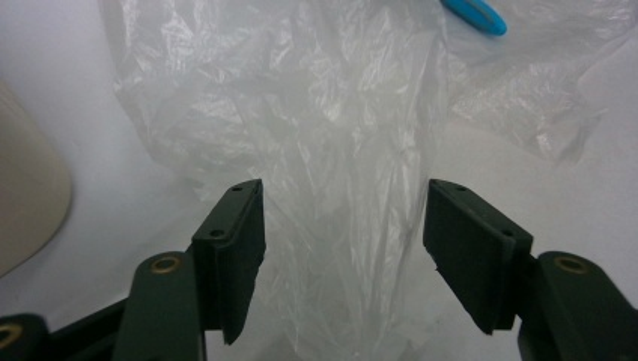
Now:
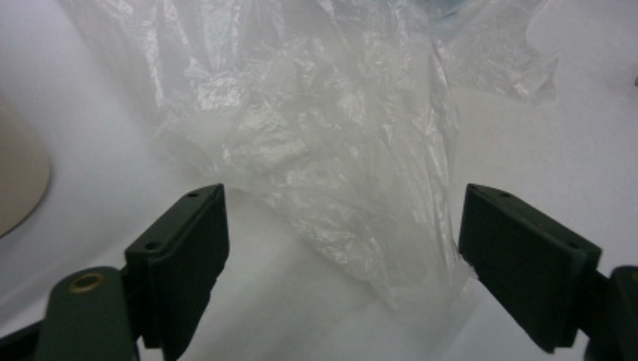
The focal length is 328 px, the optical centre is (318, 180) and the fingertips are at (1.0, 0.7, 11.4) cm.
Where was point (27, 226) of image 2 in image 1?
[48, 252]
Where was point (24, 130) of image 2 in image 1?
[45, 145]
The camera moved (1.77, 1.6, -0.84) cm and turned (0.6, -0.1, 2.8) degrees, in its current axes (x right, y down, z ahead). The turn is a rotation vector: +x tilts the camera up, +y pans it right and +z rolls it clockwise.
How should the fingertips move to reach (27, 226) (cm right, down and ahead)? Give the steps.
Match in image 1: (48, 252)
Lens distortion: small
Corrected for the turn = (48, 252) rotated by (-0.6, 0.1, -2.8) degrees = (52, 269)
Disparity in y = 269 - 226 = 43 px
Pixels from centre = 269 - 180 = 89 px
Depth = (focal length * move down - pixels from centre * move ahead) / disparity = (328 * 1.6 - 89 * (-0.84)) / 43 = (524.8 - (-74.76)) / 43 = 599.56 / 43 = 13.9 cm
Right of the camera ~ -12.5 cm
Down from the camera ~ 2.0 cm
From the fingertips = (right, down, depth) - fingertips = (-12.5, 2.0, 13.9) - (1.0, 0.7, 11.4) = (-13.5, 1.3, 2.5) cm
Between the fingers? no
